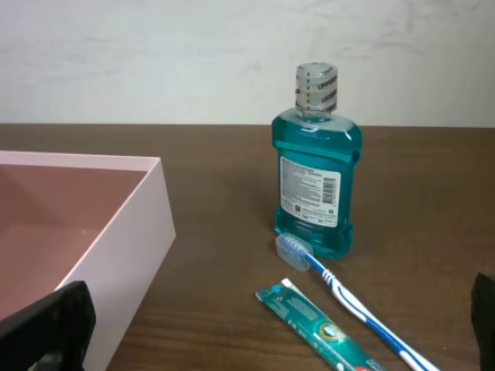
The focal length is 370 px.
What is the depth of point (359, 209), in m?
0.413
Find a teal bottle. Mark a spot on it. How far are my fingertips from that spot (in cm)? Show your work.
Where the fingertips would meet: pixel (267, 301), depth ≈ 9.5 cm
Teal bottle: pixel (318, 137), depth ≈ 28.9 cm
Ahead = object depth − fingertip depth = 28.9 − 9.5 = 19.4 cm
Right of the fingertips ≈ 4.0 cm
Down from the fingertips ≈ -5.7 cm
Distance = √(ahead² + right² + down²) = √(19.4² + 4.0² + (-5.7)²) = 20.6 cm
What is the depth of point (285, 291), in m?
0.304
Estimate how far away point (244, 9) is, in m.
0.550
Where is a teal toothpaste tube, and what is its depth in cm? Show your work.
Location: (285, 299)
Opposite edges: (309, 343), (330, 320)
Size in pixels = √((330 − 309)² + (343 − 320)²) = 31 px
Real size ≈ 2.3 cm
Distance = focal length × real size ÷ size in pixels = 370 × 2.3 ÷ 31 = 27.5 cm
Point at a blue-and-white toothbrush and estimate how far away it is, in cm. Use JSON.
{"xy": [295, 250], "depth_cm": 32.9}
